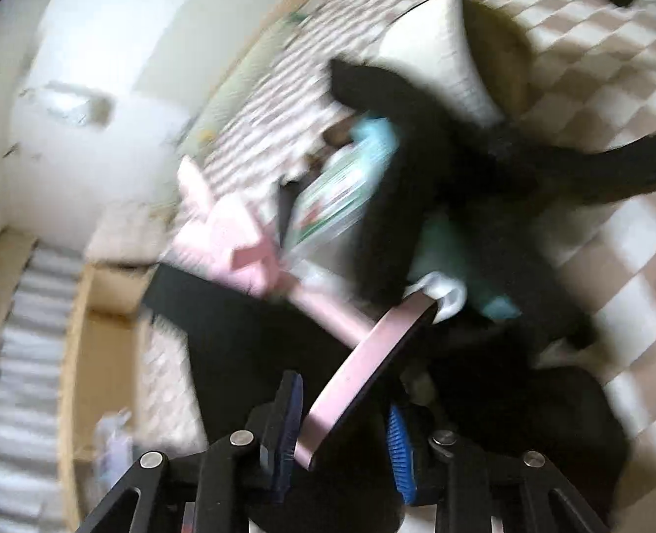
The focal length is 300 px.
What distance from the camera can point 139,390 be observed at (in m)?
0.839

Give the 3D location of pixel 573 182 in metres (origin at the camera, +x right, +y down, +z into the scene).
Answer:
(0.148, -0.058, 0.136)

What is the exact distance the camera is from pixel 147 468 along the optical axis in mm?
55

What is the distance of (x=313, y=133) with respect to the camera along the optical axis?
1.391ft

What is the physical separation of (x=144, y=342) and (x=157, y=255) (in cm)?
34.0

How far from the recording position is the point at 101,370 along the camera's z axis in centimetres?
91.9

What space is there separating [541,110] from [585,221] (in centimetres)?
10.0

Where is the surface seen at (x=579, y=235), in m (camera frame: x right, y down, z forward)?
(0.147, -0.024, 0.133)

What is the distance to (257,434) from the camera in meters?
0.075

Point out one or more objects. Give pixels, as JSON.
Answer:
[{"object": "pink rabbit-eared stand", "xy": [363, 354]}]

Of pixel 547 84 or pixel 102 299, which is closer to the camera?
pixel 547 84

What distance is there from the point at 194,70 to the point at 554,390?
1.264 meters

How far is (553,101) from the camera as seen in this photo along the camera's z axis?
159mm

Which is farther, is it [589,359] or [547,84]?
[547,84]

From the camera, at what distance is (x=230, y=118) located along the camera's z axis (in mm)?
917

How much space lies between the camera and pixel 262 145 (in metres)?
0.588

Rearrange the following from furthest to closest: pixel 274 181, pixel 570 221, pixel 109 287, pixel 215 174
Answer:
pixel 109 287, pixel 215 174, pixel 274 181, pixel 570 221

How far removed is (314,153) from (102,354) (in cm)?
118.8
